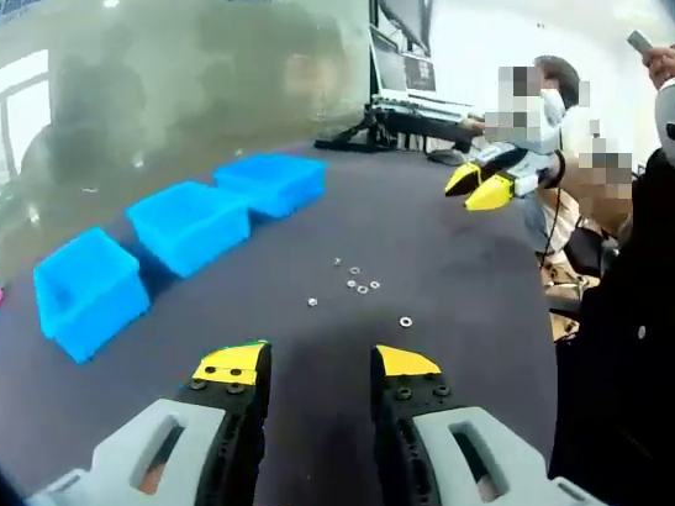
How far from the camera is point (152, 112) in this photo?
1.280ft

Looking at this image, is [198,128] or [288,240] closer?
[288,240]

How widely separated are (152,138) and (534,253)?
723 mm

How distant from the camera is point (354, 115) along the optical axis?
3.482ft

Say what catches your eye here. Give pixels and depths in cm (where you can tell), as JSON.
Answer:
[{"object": "dark table", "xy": [439, 235], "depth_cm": 32.2}, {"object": "glass wall", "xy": [170, 75]}]

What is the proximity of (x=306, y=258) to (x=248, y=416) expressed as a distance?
8.73 inches

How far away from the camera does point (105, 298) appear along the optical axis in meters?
0.15

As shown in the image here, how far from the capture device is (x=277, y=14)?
0.53 metres

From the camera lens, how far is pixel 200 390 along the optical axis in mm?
66

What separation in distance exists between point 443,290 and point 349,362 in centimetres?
11.8

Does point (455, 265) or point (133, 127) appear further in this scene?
point (133, 127)

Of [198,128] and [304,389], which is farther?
[198,128]

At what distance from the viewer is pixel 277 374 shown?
0.17m

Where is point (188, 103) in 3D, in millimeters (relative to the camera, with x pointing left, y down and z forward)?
(342, -342, 458)

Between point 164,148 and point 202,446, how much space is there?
0.60 meters

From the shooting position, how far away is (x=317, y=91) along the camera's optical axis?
81.6 centimetres

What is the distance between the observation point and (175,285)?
0.23 metres

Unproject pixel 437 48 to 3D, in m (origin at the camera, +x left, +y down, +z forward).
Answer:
(-0.794, -1.534, 1.438)
